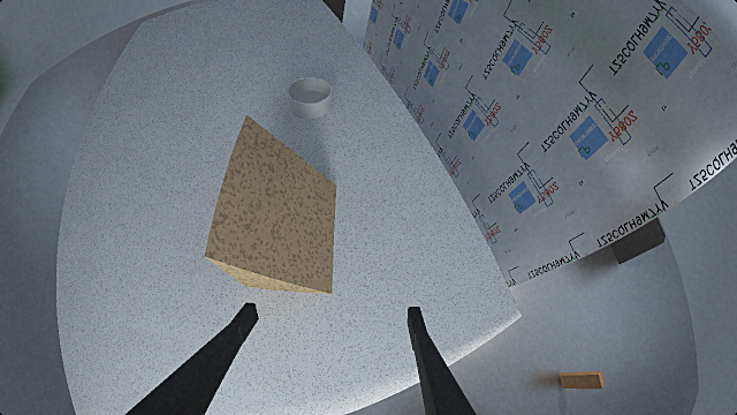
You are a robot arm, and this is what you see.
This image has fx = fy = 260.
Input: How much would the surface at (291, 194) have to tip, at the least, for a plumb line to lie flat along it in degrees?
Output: 40 deg
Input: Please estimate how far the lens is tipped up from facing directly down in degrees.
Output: 29 deg
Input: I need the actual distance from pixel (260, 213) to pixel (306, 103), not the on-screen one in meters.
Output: 0.21m
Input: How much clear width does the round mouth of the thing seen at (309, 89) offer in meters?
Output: 0.06m
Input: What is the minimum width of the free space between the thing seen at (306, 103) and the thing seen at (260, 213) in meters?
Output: 0.12m
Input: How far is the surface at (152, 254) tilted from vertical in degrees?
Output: 90 deg
